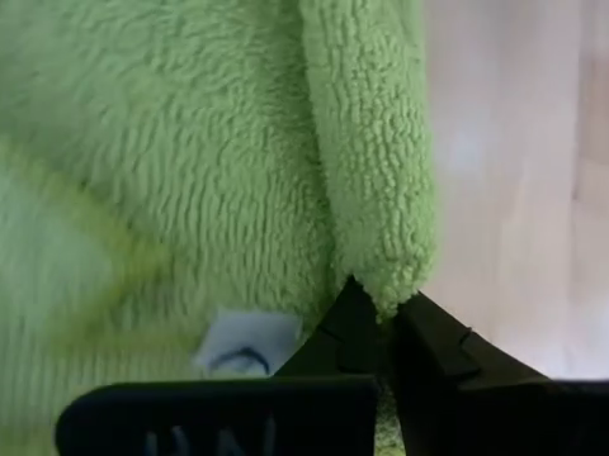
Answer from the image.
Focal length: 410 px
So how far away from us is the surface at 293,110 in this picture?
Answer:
0.096 metres.
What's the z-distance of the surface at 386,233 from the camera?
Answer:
0.091 metres.
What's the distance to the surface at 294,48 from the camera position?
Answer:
0.095 metres.
